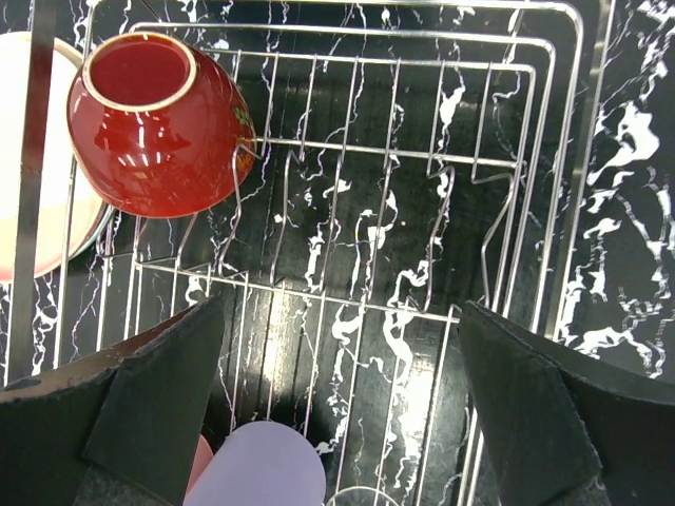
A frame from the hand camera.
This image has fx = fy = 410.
<question>Would the gripper's fingertips be short of the rack at pixel (517, 171) after a 2.6 inches push forward? (yes/no)</question>
<answer>yes</answer>
<question>Relative to the gripper, is the rack at pixel (517, 171) positioned on the left or the right in this image?</question>
<answer>right</answer>
<question>For a robot that picked up the rack at pixel (517, 171), which way would it carry it to reach the red bowl at pixel (160, 120), left or right in the frame?</question>
<answer>left</answer>
<question>With a forward move of 11 inches, do the fingertips end up short of where they'd be level with the red bowl at pixel (160, 120)? (yes/no)</question>
<answer>no</answer>
